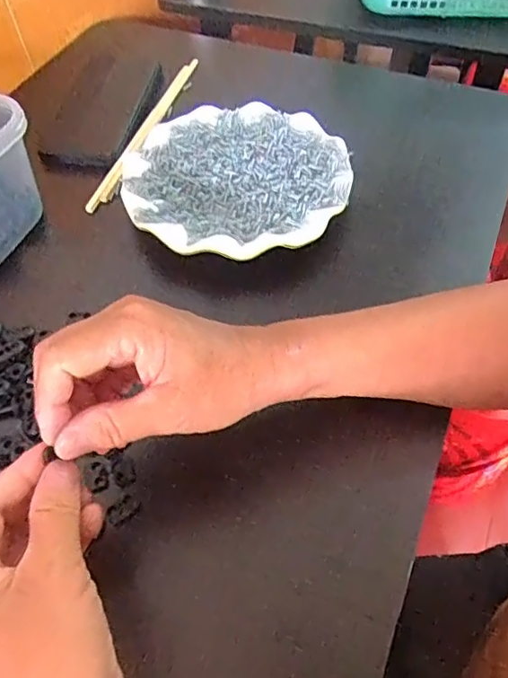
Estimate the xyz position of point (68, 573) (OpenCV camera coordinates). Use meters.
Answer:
(-0.077, 0.097, 0.237)

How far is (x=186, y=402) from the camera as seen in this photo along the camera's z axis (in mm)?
272

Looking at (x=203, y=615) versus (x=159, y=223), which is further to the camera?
(x=159, y=223)

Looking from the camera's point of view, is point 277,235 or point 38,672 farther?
point 277,235

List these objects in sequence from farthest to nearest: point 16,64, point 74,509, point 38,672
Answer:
point 16,64, point 74,509, point 38,672

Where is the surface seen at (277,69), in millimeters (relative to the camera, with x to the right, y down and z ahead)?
(27, -304, 638)

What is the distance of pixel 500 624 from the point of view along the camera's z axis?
37.3 cm

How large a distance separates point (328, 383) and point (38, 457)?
0.151m

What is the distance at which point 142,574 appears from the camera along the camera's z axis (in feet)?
1.106

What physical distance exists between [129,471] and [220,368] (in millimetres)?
111

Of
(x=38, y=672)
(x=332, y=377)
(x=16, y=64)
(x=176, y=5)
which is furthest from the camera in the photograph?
(x=176, y=5)

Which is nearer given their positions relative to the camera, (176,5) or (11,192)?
(11,192)

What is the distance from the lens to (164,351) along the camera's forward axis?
268 millimetres

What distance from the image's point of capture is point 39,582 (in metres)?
0.230

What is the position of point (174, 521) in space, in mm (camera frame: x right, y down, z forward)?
(-49, 112, 348)

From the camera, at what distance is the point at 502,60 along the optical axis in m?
0.612

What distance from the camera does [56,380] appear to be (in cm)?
25.6

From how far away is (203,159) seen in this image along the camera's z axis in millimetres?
478

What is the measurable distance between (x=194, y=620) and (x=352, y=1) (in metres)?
0.752

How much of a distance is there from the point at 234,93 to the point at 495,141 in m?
0.310

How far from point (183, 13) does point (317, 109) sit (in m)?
0.234

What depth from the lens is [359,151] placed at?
67.7 centimetres

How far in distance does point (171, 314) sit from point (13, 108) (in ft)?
0.815
